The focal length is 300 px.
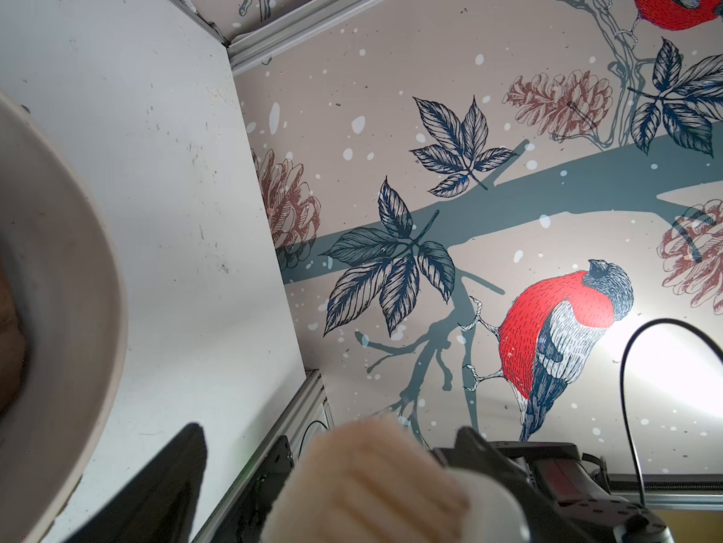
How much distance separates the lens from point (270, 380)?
0.559 meters

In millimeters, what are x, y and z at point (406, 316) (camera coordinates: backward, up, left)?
(-712, -94, -97)

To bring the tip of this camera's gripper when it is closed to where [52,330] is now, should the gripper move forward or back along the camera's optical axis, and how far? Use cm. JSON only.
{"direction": "forward", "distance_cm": 5.5}

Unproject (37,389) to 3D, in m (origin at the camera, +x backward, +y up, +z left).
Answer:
(-0.143, -0.057, 0.169)

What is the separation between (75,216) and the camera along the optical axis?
0.452ft

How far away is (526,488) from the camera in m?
0.075

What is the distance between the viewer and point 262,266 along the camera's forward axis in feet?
1.982

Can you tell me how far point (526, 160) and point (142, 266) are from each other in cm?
66.5

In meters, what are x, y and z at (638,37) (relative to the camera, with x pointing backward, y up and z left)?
(-0.551, 0.368, -0.461)

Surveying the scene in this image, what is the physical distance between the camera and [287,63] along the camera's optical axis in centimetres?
67.2

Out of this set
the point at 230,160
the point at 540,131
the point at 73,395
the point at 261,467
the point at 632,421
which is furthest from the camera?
the point at 632,421

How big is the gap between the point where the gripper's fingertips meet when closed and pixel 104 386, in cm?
11.6

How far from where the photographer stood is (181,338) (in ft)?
1.240

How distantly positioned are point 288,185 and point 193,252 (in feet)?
1.131

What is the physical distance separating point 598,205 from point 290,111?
2.123 ft

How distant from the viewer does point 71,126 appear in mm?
287

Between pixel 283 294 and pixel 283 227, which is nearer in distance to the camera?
pixel 283 294

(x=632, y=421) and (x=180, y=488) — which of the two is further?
(x=632, y=421)

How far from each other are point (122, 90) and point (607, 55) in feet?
2.516

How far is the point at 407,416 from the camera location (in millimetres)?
751

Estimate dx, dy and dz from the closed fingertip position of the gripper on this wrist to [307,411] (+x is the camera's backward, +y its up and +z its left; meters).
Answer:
(-0.574, -0.240, 0.113)

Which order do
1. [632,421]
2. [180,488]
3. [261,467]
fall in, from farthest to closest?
1. [632,421]
2. [261,467]
3. [180,488]

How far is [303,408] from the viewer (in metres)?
0.660

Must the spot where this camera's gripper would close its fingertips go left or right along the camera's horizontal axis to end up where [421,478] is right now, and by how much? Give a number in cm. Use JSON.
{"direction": "right", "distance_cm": 1.9}

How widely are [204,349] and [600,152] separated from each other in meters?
0.738

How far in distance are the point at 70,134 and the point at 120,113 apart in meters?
0.079
